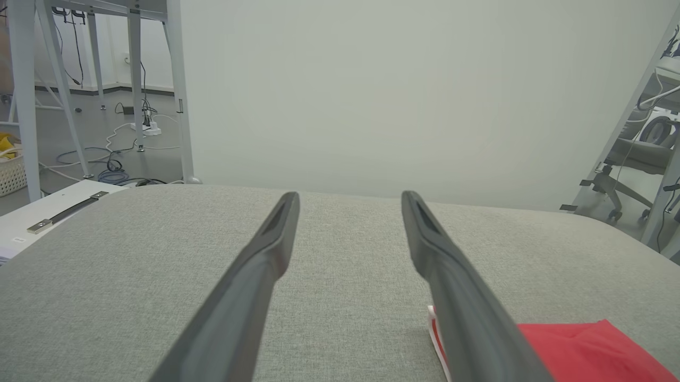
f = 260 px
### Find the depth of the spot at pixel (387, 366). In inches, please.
In this image, the depth of the spot at pixel (387, 366) is roughly 8.6 inches.

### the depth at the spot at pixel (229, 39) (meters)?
From the viewpoint of this photo, the spot at pixel (229, 39) is 0.571 meters away.

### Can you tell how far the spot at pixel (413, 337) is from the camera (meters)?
The distance from the camera to the spot at pixel (413, 337) is 0.245 meters.

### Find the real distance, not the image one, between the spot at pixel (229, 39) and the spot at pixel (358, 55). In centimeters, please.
Straight-line distance, the spot at pixel (229, 39) to the spot at pixel (358, 55): 29.1 centimeters.

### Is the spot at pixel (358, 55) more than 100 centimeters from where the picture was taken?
no

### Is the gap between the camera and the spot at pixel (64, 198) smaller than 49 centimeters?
no

